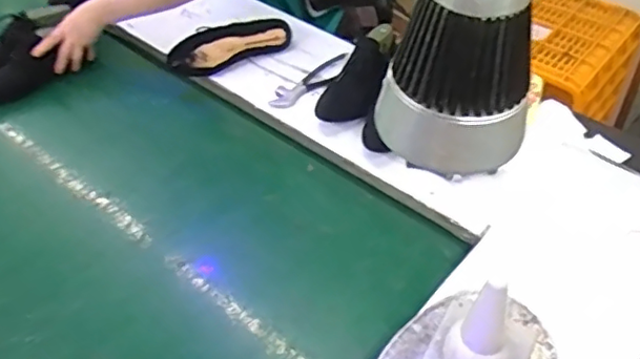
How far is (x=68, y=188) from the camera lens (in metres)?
1.10

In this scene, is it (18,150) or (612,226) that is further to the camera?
(18,150)

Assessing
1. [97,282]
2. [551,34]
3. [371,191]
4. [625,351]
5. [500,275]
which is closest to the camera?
[625,351]

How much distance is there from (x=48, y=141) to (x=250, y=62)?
41.4 cm

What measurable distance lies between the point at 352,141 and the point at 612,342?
19.50 inches

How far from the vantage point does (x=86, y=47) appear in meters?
1.31

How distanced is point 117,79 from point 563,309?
94.5 centimetres

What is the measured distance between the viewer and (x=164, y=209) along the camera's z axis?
1055mm

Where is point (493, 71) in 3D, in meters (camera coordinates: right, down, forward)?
(0.050, -0.031, 0.182)

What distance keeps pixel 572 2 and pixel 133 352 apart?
4.530ft

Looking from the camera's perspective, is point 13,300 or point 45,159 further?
point 45,159

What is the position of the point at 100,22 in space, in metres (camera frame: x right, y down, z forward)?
(-0.452, -0.323, 1.275)

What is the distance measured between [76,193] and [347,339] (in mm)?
557

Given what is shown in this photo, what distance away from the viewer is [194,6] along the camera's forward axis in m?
1.37

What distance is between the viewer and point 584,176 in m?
0.97

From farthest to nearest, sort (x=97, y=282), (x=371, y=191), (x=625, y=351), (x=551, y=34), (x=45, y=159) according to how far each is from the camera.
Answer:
1. (x=551, y=34)
2. (x=45, y=159)
3. (x=371, y=191)
4. (x=97, y=282)
5. (x=625, y=351)

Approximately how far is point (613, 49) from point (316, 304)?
105.5 cm

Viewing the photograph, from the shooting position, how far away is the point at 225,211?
1.04 meters

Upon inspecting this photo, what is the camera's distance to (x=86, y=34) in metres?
1.28

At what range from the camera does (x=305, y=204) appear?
3.428ft

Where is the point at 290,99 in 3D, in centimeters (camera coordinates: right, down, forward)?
(-5.5, -14.8, 114.6)

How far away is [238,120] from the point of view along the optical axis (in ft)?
3.80

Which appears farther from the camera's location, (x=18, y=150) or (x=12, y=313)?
(x=18, y=150)
